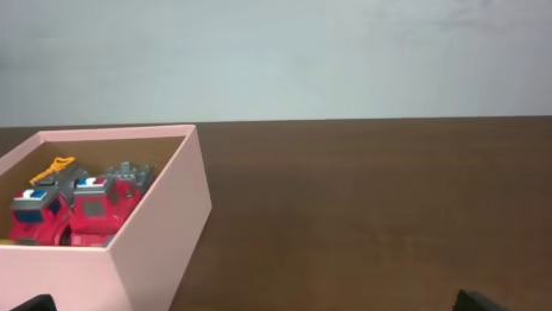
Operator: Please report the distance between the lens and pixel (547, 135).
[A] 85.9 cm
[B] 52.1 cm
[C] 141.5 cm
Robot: [B] 52.1 cm
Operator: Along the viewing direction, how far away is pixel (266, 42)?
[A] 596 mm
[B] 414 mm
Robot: [A] 596 mm
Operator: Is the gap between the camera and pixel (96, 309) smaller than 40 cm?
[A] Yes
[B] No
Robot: [A] Yes
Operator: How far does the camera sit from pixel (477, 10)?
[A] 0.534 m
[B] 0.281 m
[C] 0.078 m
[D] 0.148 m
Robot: [A] 0.534 m
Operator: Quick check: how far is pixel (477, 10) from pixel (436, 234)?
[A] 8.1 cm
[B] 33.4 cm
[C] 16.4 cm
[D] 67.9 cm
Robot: [B] 33.4 cm
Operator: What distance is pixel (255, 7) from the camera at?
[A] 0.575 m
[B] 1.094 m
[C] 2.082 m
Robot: [A] 0.575 m
